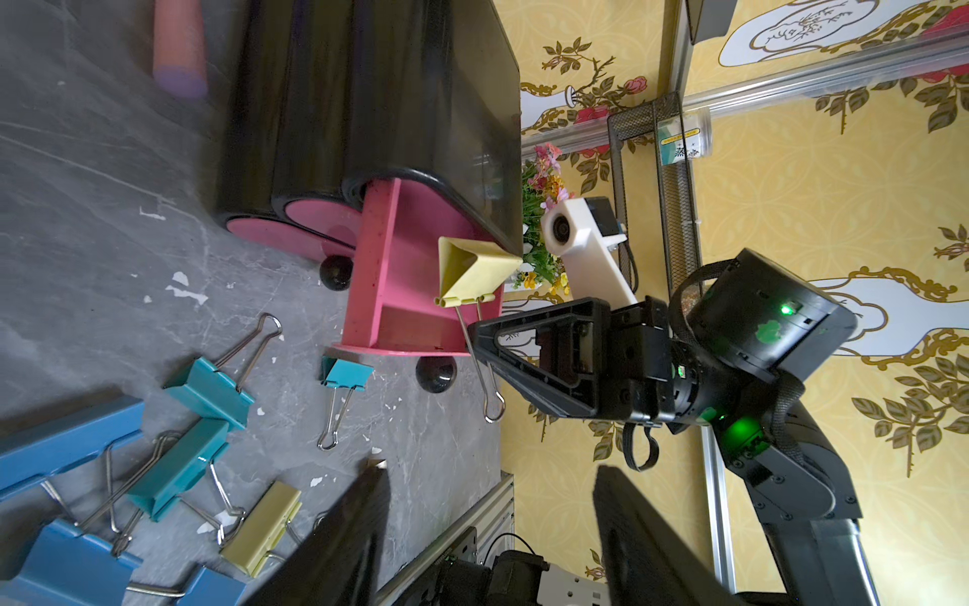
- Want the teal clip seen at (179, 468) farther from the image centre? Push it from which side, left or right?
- Right
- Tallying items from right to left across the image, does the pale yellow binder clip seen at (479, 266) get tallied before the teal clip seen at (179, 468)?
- Yes
